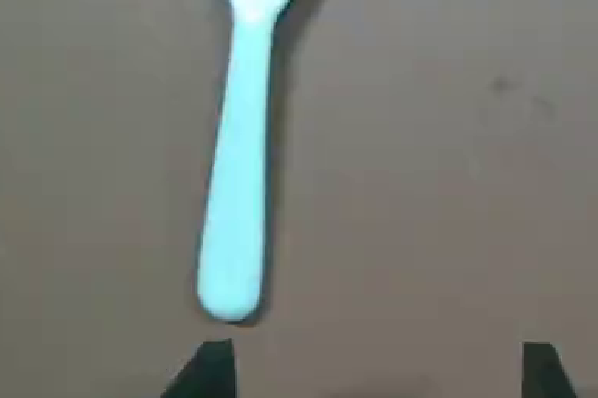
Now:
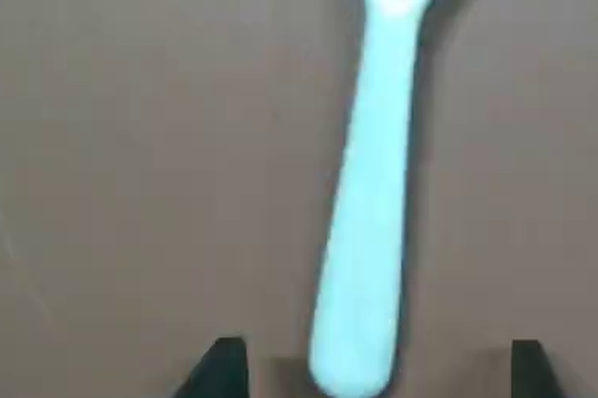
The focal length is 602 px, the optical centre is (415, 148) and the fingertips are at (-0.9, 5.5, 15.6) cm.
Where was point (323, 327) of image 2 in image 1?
[206, 263]
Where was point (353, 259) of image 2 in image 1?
[228, 210]
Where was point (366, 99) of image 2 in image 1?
[233, 89]
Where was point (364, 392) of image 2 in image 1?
[238, 313]
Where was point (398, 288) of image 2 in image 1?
[264, 233]
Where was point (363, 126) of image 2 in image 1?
[231, 111]
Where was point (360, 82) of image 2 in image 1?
[226, 75]
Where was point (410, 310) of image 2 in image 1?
[273, 250]
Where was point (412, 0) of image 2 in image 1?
[266, 12]
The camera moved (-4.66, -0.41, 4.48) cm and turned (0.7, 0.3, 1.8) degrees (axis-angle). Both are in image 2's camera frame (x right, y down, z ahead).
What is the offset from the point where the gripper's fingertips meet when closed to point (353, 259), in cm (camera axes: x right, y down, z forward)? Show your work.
Same point in image 1: (228, 210)
Lens distortion: small
Without the rotation = (228, 210) rotated by (-0.7, -0.3, -1.8) degrees = (226, 223)
Parallax in x = 226 − 353 = -127 px
Pixels from centre = 226 − 415 = -189 px
Depth = (focal length × move right − pixels from centre × move ahead) / parallax = (602 × (-4.66) − (-189) × 4.48) / (-127) = (-2805.32 − (-846.72)) / (-127) = -1958.6 / (-127) = 15.4 cm
Right of the camera = (x − centre x) × depth / focal length = (353 − 415) × 15.4 / 602 = -1.6 cm
Down from the camera = (y − centre y) × depth / focal length = (259 − 148) × 15.4 / 602 = 2.8 cm
Offset = (right, down, depth) − fingertips = (-1.6, 2.8, 15.4) − (-0.9, 5.5, 15.6) = (-0.7, -2.7, -0.2) cm
Would closing now pinch that exact spot? no
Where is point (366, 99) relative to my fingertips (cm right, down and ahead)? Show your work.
Same point in image 1: (233, 89)
Lens distortion: small
Without the rotation = (233, 89) rotated by (-0.7, -0.3, -1.8) degrees = (228, 102)
Parallax in x = 228 − 366 = -138 px
Pixels from centre = 228 − 415 = -187 px
Depth = (focal length × move right − pixels from centre × move ahead) / parallax = (602 × (-4.66) − (-187) × 4.48) / (-138) = (-2805.32 − (-837.76)) / (-138) = -1967.56 / (-138) = 14.3 cm
Right of the camera = (x − centre x) × depth / focal length = (366 − 415) × 14.3 / 602 = -1.2 cm
Down from the camera = (y − centre y) × depth / focal length = (99 − 148) × 14.3 / 602 = -1.2 cm
Offset = (right, down, depth) − fingertips = (-1.2, -1.2, 14.3) − (-0.9, 5.5, 15.6) = (-0.3, -6.7, -1.3) cm
Would closing now pinch that exact spot? no
